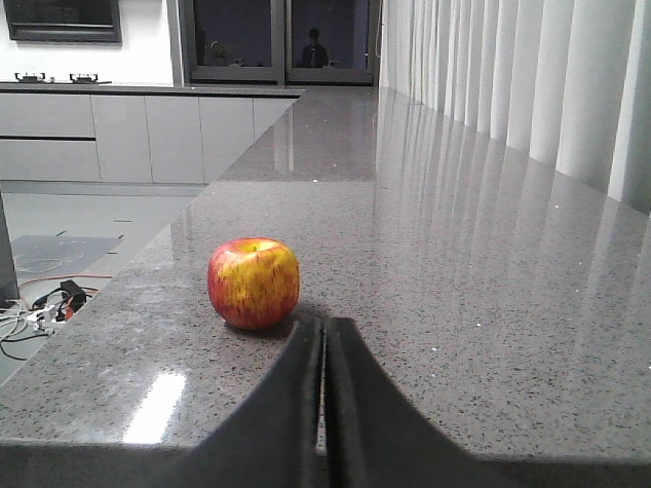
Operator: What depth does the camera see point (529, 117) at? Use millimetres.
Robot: 1190 millimetres
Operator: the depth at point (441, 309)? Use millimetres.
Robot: 443 millimetres
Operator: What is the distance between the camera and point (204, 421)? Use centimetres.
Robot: 30.3 centimetres
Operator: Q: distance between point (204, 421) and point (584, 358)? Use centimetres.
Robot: 27.1 centimetres
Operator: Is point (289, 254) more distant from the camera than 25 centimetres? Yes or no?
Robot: yes
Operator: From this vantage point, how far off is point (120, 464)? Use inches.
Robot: 11.3 inches
